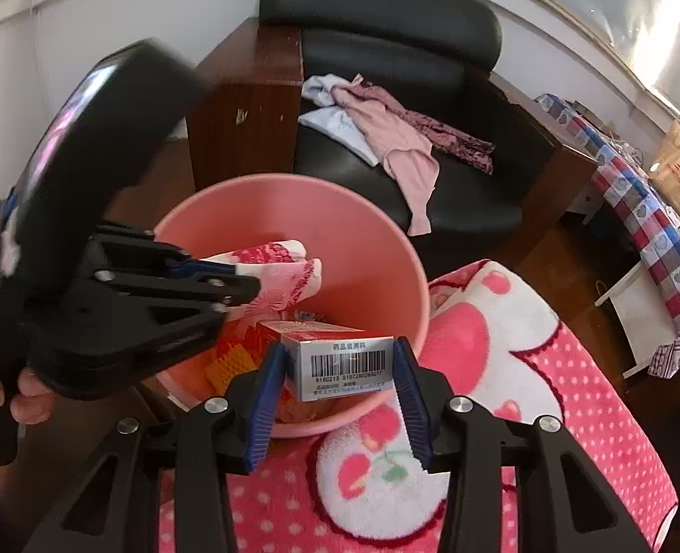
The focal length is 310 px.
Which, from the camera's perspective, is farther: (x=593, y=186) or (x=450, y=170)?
(x=593, y=186)

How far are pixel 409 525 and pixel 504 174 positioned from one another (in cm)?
79.0

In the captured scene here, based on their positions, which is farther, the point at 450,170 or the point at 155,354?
the point at 450,170

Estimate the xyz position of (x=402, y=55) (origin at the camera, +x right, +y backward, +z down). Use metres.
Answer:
(0.193, -0.751, -0.671)

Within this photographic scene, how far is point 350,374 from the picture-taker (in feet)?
0.375

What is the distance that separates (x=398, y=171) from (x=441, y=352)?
44.6 cm

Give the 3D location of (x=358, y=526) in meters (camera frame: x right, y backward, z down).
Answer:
(0.012, -0.154, 0.166)

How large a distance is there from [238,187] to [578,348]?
0.381m

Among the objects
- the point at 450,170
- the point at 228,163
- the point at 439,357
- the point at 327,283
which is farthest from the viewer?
the point at 450,170

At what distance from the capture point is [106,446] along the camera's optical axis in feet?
0.176

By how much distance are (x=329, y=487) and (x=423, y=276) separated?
170 mm

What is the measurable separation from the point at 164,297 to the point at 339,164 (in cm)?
53.1

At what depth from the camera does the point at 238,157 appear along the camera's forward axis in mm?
474

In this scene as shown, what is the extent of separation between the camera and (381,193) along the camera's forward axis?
1.884ft

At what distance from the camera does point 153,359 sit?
0.084 meters

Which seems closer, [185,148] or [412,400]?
[412,400]

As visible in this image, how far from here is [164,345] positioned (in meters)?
0.086

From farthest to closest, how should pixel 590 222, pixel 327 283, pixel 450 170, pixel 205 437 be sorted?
pixel 590 222
pixel 450 170
pixel 327 283
pixel 205 437

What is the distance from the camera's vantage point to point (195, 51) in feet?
2.759

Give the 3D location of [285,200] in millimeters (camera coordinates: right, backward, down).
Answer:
(-54, -295, -75)

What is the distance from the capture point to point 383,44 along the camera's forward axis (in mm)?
731

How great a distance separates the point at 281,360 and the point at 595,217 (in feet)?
6.585

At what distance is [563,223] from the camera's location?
1.343 m
